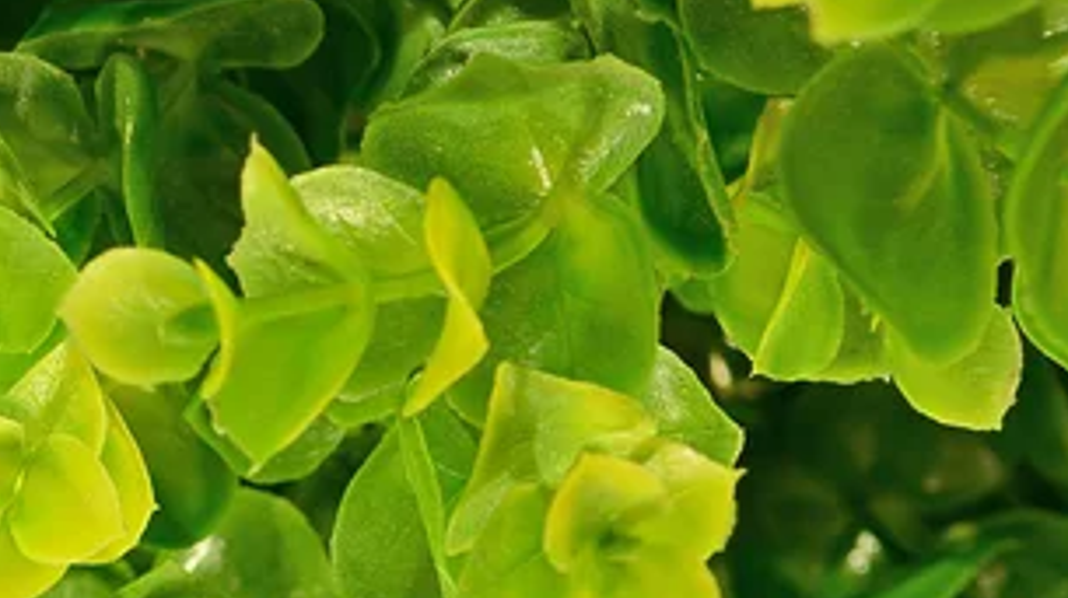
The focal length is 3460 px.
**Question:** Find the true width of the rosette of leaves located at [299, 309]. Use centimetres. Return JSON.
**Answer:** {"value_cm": 2.9}

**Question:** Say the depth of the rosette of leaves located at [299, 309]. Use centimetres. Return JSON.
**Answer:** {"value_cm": 32.2}

